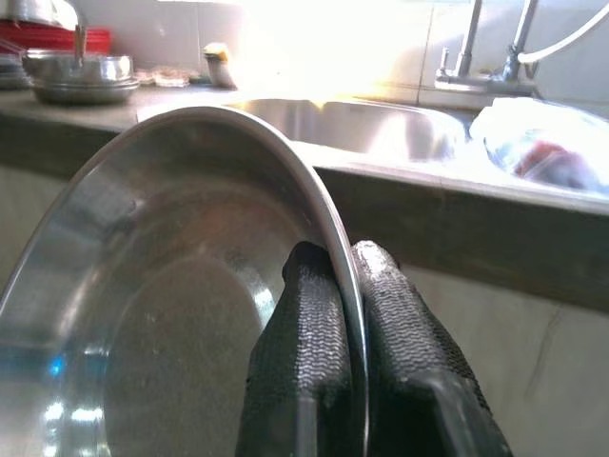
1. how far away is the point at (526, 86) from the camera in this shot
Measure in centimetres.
~64.7 centimetres
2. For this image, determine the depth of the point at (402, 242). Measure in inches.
~14.0 inches
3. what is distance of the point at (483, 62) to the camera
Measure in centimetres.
~74.8 centimetres
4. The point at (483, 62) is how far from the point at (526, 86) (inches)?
~5.2 inches
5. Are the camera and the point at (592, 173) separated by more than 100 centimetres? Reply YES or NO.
NO
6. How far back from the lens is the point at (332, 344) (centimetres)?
~6.2 centimetres
